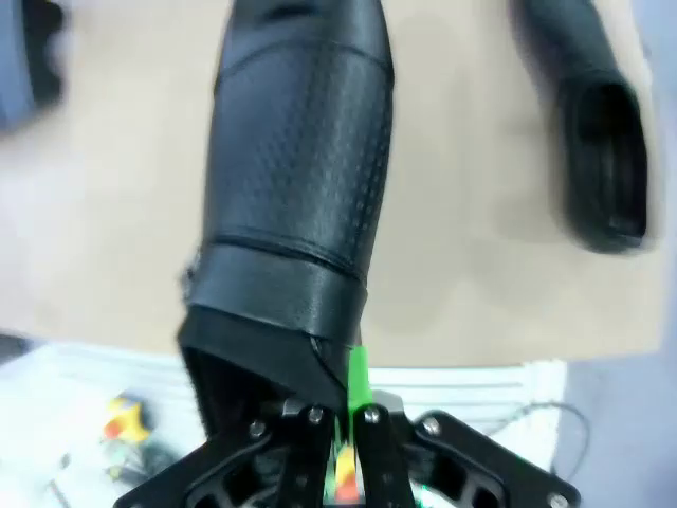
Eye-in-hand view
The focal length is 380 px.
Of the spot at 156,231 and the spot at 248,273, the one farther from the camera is the spot at 156,231.
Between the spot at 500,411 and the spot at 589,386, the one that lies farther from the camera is the spot at 589,386.
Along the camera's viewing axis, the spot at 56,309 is 51 centimetres out.
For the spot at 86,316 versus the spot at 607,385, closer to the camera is the spot at 86,316.
